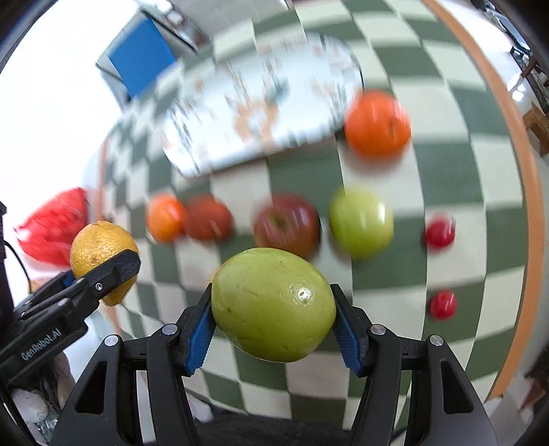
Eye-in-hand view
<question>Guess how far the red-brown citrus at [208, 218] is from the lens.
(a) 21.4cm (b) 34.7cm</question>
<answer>(a) 21.4cm</answer>
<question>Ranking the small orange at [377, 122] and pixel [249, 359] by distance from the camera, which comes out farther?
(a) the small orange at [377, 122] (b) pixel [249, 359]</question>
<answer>(b) pixel [249, 359]</answer>
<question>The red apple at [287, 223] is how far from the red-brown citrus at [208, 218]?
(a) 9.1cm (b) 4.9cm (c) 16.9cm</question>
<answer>(a) 9.1cm</answer>
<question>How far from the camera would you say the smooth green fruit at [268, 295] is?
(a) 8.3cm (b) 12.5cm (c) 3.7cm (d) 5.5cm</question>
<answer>(a) 8.3cm</answer>
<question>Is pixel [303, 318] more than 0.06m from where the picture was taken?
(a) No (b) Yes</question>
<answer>(b) Yes</answer>
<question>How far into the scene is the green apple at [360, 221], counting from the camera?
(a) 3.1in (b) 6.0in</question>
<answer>(b) 6.0in</answer>
